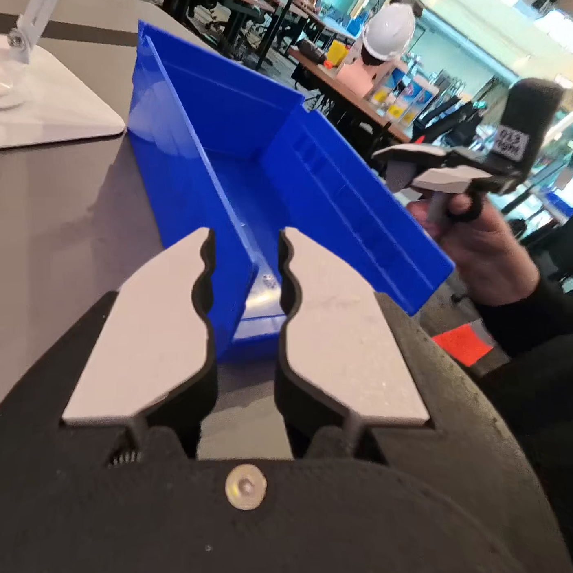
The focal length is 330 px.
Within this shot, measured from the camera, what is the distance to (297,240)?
0.379 feet

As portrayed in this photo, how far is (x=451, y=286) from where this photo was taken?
2.850 metres

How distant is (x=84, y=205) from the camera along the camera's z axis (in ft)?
0.774

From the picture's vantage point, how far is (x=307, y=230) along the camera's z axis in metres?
0.388

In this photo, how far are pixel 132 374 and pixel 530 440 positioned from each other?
346 mm

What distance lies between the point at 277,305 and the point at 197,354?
21.5 centimetres

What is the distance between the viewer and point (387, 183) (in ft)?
1.351

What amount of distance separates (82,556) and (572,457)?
0.336 m

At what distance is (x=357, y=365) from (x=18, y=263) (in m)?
0.212

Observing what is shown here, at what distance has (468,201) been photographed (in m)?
0.341

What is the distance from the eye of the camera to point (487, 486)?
0.196 feet

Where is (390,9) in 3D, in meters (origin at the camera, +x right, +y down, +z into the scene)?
(0.450, -1.219, 1.397)

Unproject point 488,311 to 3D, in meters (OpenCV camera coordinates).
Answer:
(0.249, 0.027, 0.451)

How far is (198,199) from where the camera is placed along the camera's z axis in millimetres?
192

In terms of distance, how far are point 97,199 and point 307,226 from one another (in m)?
0.227

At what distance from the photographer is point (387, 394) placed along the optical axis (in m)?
0.071

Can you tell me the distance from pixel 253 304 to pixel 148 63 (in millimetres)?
220

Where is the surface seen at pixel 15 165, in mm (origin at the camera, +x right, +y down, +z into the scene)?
(-207, -92, 220)
